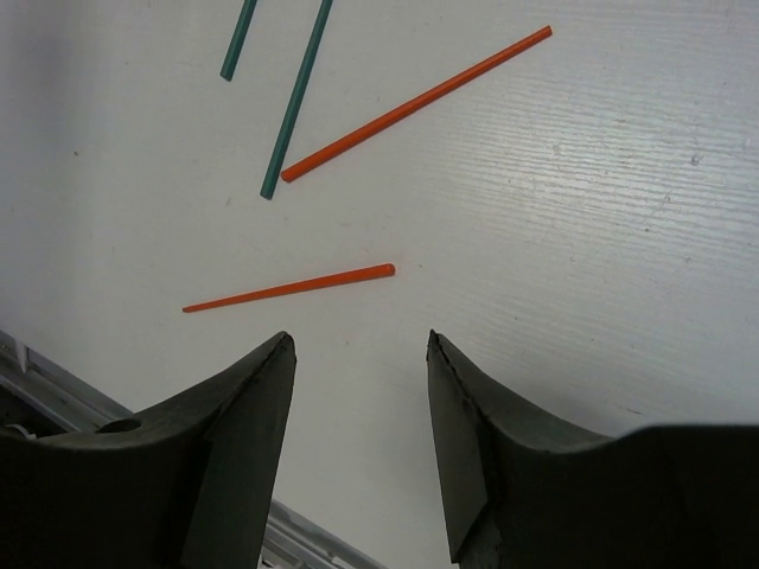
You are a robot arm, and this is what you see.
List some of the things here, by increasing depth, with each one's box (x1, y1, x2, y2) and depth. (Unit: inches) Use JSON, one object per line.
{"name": "orange stick", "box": [183, 263, 395, 313], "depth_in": 11.5}
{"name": "green stick", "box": [261, 0, 332, 199], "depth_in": 12.8}
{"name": "green stick", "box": [221, 0, 257, 81], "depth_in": 13.5}

